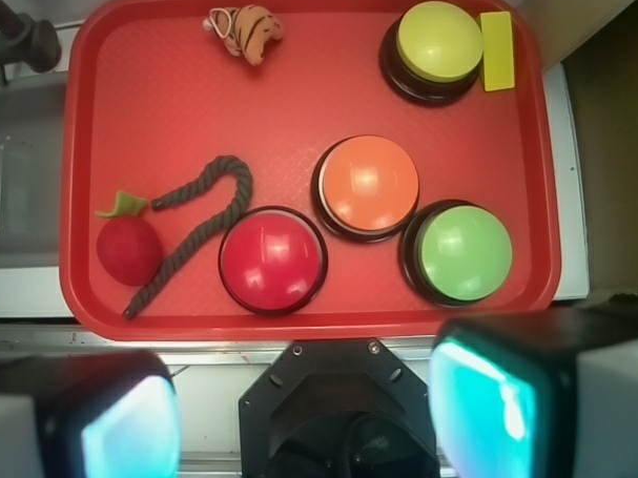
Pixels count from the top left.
Q1. The red tray at 146,118 is how far from the camera (inches)?
A1. It's about 11.3 in away.

Q2. The yellow block at 497,49 and the orange button at 367,183: which is further from the camera?
A2. My answer is the yellow block.

Q3. Kindly provide the distance between the surface at 58,113 and the yellow block at 497,49. Use inches.
A3. Straight line: 15.5 in.

Q4. Quick one: depth of the surface at 540,34 (inches)?
A4. Somewhere near 11.7 in.

